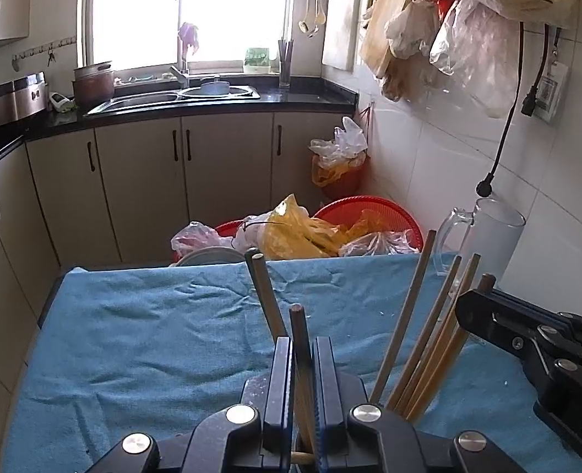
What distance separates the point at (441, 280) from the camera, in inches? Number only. 19.7
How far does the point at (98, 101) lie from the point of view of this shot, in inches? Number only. 54.4
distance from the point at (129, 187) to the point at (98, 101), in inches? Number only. 21.1
